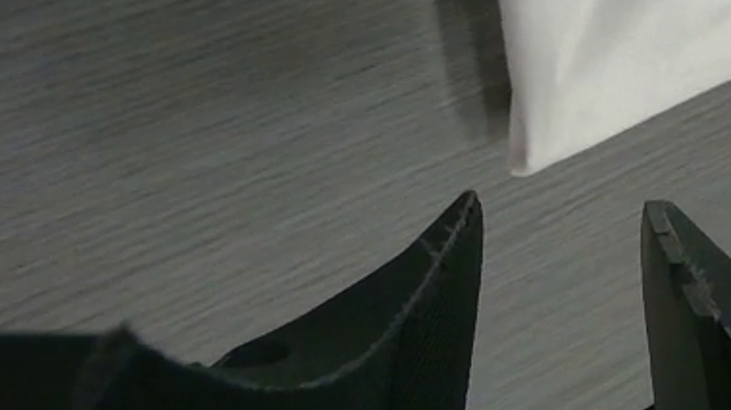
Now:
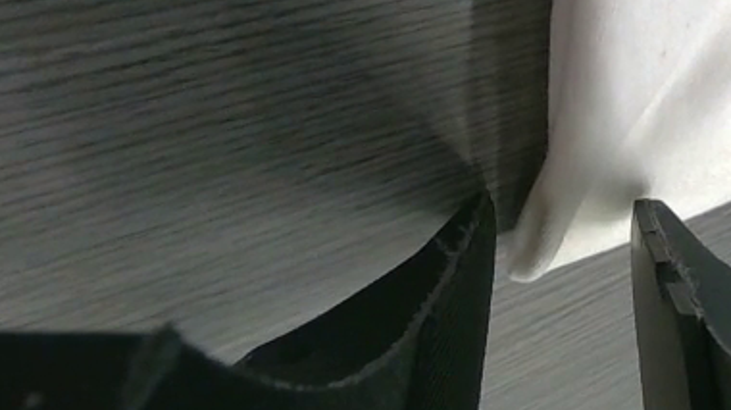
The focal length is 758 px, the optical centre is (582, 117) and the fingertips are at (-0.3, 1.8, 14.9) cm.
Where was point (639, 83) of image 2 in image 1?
out of view
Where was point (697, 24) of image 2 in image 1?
out of view
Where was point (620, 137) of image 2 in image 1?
[566, 42]
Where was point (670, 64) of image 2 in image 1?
out of view
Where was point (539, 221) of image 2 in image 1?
[522, 123]
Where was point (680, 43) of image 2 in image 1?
out of view
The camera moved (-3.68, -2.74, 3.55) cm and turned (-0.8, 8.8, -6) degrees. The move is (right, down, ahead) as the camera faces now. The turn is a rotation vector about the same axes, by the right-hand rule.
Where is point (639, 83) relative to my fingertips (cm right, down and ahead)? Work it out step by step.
Same point in image 1: out of view, so can't triangulate
Estimated depth ≈ 13.7 cm
Right of the camera = (x − centre x) × depth ÷ focal length = (639 − 582) × 13.7 ÷ 758 = 1.0 cm
Down from the camera = (y − centre y) × depth ÷ focal length = (83 − 117) × 13.7 ÷ 758 = -0.6 cm
From the fingertips = (right, down, depth) − fingertips = (1.0, -0.6, 13.7) − (-0.3, 1.8, 14.9) = (1.3, -2.4, -1.2) cm
Would the fingertips close on that exact spot? no
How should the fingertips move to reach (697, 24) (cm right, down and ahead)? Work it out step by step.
Same point in image 1: out of view, so can't triangulate
Estimated depth ≈ 13.7 cm
Right of the camera = (x − centre x) × depth ÷ focal length = (697 − 582) × 13.7 ÷ 758 = 2.1 cm
Down from the camera = (y − centre y) × depth ÷ focal length = (24 − 117) × 13.7 ÷ 758 = -1.7 cm
From the fingertips = (right, down, depth) − fingertips = (2.1, -1.7, 13.7) − (-0.3, 1.8, 14.9) = (2.4, -3.5, -1.2) cm
Would the fingertips close on that exact spot? no
